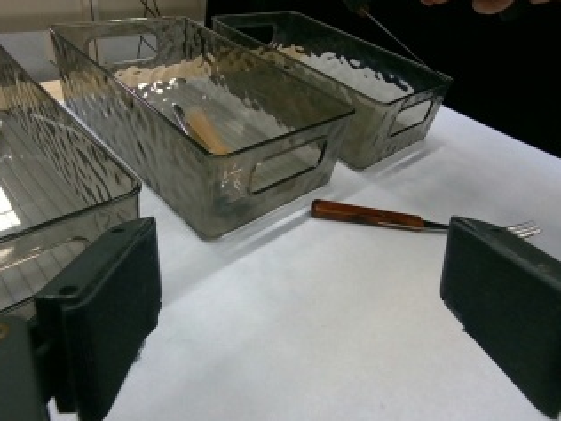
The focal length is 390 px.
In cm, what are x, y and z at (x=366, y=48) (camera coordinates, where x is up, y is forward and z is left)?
(21.1, 50.3, -11.2)

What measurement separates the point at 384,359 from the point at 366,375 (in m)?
0.017

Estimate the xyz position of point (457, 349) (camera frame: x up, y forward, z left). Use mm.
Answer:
(-91, 253, -115)

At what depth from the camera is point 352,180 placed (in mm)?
384

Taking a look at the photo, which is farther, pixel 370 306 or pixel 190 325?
pixel 370 306

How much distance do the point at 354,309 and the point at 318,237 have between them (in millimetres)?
70

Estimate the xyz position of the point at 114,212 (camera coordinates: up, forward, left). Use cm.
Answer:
(-0.1, 19.4, 8.5)

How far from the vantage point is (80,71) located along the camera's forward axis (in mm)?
334

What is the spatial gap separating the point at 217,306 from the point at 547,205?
37.5cm

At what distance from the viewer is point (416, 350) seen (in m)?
0.246

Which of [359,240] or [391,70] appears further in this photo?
[391,70]

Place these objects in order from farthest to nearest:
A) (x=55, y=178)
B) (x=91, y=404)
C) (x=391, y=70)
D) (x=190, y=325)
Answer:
(x=391, y=70) → (x=55, y=178) → (x=190, y=325) → (x=91, y=404)

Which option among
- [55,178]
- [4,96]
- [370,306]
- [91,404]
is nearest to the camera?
[91,404]

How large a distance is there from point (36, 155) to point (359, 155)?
0.296 meters

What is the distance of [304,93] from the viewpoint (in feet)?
1.180

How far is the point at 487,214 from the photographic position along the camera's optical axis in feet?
1.255

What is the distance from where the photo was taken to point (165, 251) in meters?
0.270

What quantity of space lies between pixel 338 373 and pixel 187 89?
374 mm

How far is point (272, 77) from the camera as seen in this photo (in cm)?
38.1

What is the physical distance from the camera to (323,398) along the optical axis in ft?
0.692

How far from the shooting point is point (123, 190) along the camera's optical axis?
22.1 centimetres

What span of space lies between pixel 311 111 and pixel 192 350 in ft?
0.782

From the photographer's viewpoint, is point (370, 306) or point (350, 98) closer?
point (370, 306)
